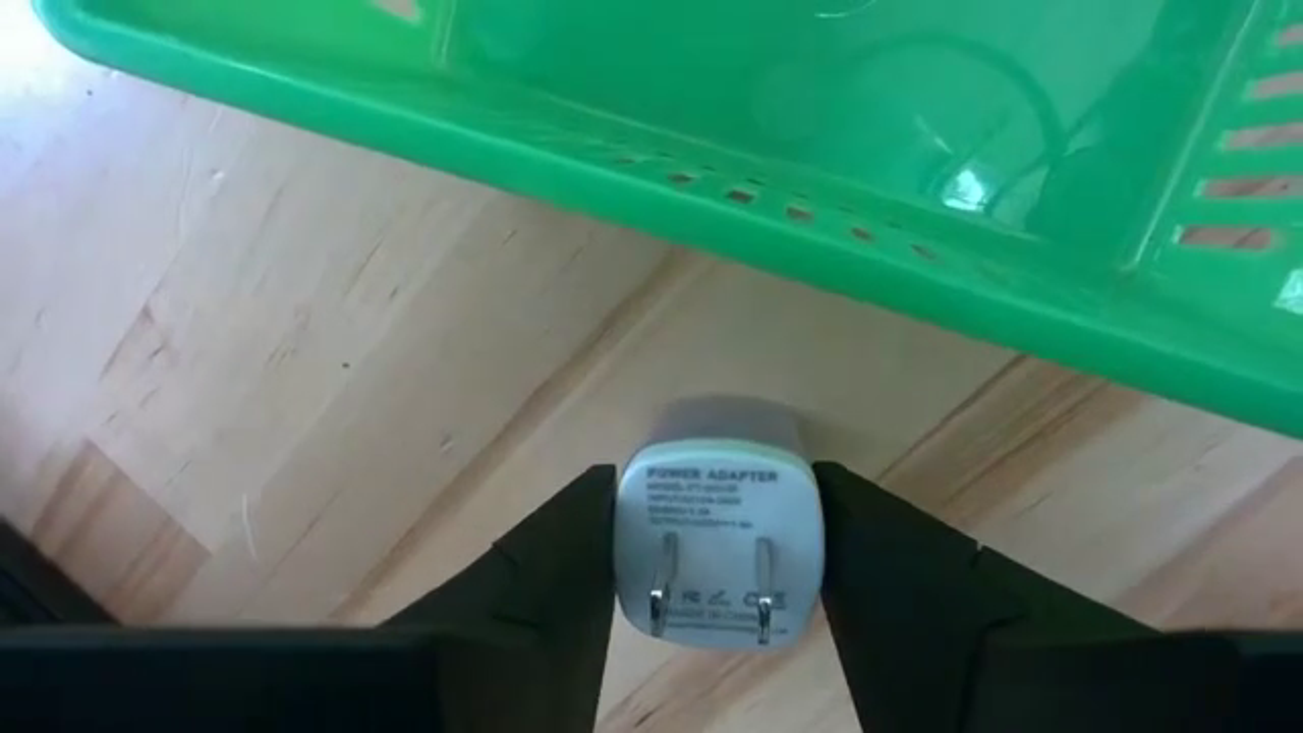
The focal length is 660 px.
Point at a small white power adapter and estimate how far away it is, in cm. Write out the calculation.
Pixel: (717, 499)
Opposite edges: (615, 523), (821, 523)
Apparent span = 821 - 615 = 206 px
True span ≈ 2.8 cm
Depth = focal length × true span / apparent span = 660 × 2.8 / 206 = 9.0 cm
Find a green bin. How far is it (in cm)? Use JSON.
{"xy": [1002, 163], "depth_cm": 10.3}
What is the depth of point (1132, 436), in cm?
11.0
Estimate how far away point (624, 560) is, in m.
0.089
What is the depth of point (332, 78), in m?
0.067
